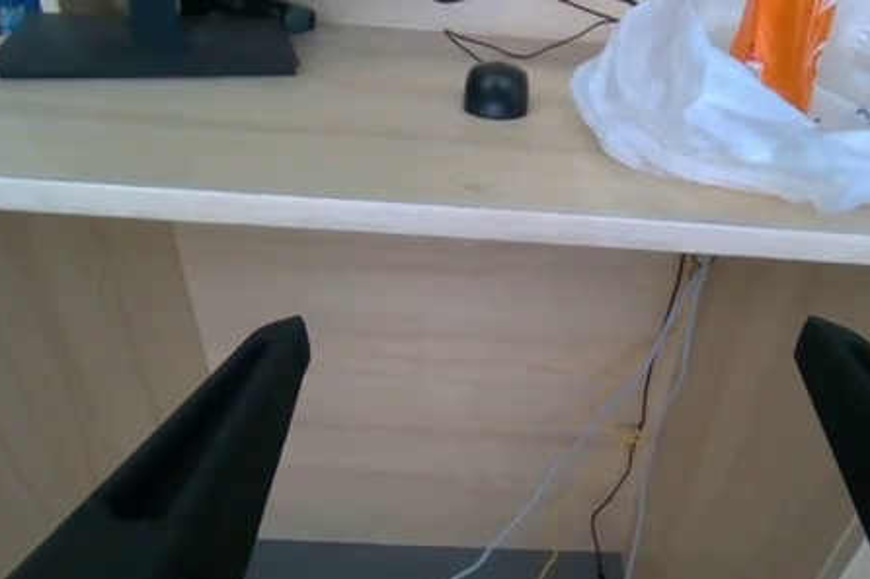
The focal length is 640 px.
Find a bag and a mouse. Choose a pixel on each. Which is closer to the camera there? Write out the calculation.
Bag: pixel (691, 123), depth: about 34.1 cm
Mouse: pixel (496, 90), depth: about 48.5 cm
Comparison: 34.1 < 48.5
Closer to the camera: bag
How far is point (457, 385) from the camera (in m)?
1.026
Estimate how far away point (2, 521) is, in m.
0.625
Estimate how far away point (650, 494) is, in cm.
109.2
